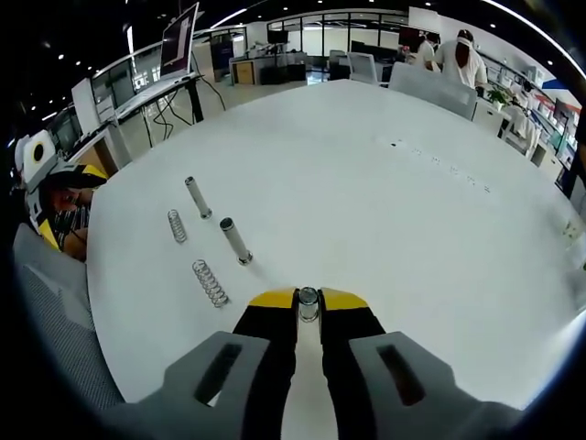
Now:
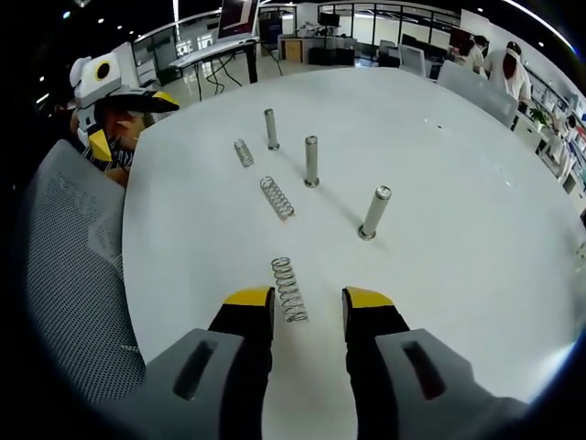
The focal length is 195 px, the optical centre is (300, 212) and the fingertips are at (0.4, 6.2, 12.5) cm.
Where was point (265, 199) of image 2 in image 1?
[199, 282]
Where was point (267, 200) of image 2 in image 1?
[202, 284]
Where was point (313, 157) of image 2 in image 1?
[235, 238]
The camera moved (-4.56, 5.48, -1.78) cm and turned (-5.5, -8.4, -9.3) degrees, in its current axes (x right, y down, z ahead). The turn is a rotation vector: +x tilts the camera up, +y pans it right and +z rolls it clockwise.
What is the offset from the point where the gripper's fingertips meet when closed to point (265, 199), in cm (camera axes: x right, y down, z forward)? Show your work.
Same point in image 1: (199, 282)
Lens distortion: too large to triangulate
Depth ~ 20.8 cm
Right of the camera = (x - centre x) * depth / focal length = (265 - 300) * 20.8 / 195 = -3.7 cm
Down from the camera = (y - centre y) * depth / focal length = (199 - 212) * 20.8 / 195 = -1.4 cm
Offset = (right, down, depth) - fingertips = (-3.7, -1.4, 20.8) - (0.4, 6.2, 12.5) = (-4.1, -7.6, 8.3) cm
Between the fingers? no
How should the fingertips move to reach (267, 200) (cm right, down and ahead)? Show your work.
Same point in image 1: (202, 284)
Lens distortion: too large to triangulate
Depth ~ 20.7 cm
Right of the camera = (x - centre x) * depth / focal length = (267 - 300) * 20.7 / 195 = -3.5 cm
Down from the camera = (y - centre y) * depth / focal length = (200 - 212) * 20.7 / 195 = -1.3 cm
Offset = (right, down, depth) - fingertips = (-3.5, -1.3, 20.7) - (0.4, 6.2, 12.5) = (-3.9, -7.5, 8.2) cm
Between the fingers? no
